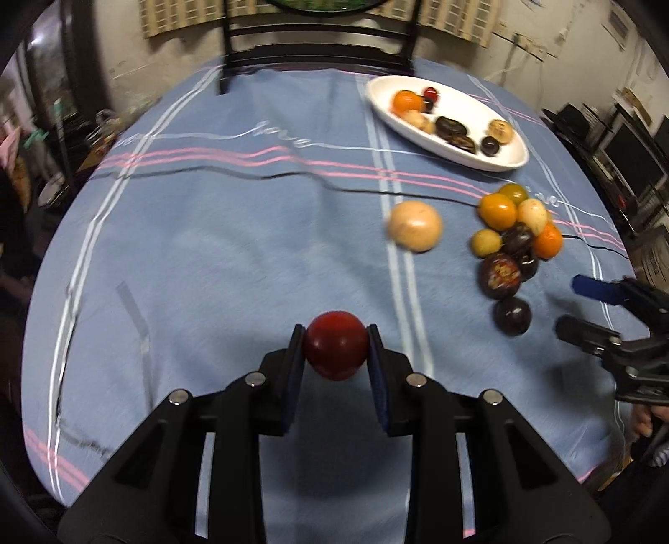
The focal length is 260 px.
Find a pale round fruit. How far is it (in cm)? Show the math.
Location: (414, 223)
Edges: (390, 214), (440, 237)
Size in pixels = sqrt((440 - 390)**2 + (237 - 214)**2) = 55 px
Physical size ~ 4.4 cm
Distance from the camera = focal length * physical size / size in pixels = 260 * 4.4 / 55 = 20.8 cm
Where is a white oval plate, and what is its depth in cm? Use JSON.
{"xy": [454, 104], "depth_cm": 35.2}
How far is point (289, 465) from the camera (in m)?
0.12
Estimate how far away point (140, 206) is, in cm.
19.9
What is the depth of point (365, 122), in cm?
29.4
